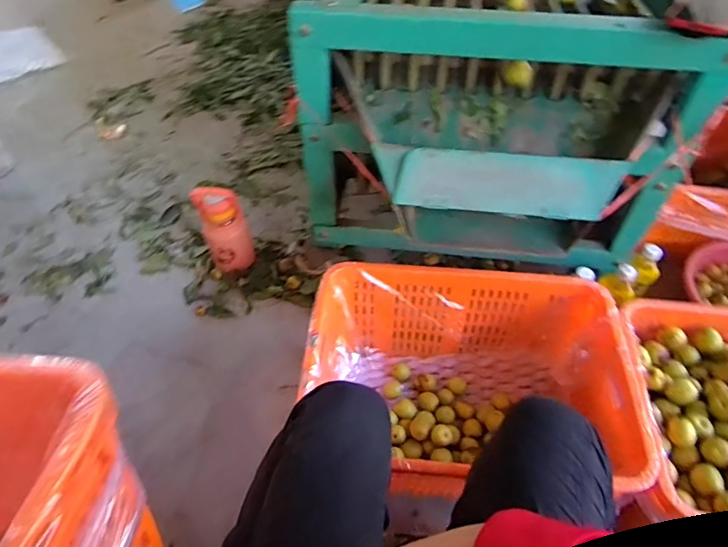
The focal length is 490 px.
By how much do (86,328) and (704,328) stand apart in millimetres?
1309

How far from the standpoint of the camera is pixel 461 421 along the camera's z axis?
3.136 ft

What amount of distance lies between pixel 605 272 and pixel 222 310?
2.889 ft

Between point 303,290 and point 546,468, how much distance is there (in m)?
0.777

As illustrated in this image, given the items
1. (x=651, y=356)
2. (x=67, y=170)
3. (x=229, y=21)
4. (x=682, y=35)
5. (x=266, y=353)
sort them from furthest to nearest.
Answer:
(x=229, y=21) → (x=67, y=170) → (x=266, y=353) → (x=651, y=356) → (x=682, y=35)

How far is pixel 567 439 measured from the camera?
0.544 m

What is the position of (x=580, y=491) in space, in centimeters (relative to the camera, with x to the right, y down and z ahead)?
(23.1, 23.2, 51.9)

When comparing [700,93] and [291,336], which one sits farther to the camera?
[291,336]

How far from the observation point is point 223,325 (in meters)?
1.161

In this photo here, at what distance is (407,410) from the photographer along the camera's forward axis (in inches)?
37.85

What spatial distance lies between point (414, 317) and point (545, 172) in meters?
0.391

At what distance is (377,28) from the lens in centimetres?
77.6

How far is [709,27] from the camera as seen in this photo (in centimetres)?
66.9

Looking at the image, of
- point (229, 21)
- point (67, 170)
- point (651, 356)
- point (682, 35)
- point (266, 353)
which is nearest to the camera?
point (682, 35)

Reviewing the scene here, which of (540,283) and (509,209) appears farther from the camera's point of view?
(540,283)

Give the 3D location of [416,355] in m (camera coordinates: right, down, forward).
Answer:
(0.117, 0.183, 1.085)

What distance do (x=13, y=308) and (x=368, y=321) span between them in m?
0.850

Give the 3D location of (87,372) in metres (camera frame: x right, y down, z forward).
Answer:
(-0.218, 0.078, 0.384)

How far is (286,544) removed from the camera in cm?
50.1

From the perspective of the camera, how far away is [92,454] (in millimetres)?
364

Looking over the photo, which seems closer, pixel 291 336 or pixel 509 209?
pixel 509 209

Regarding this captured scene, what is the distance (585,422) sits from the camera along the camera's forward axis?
0.582 m

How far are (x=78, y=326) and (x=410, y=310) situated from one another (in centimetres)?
79.8
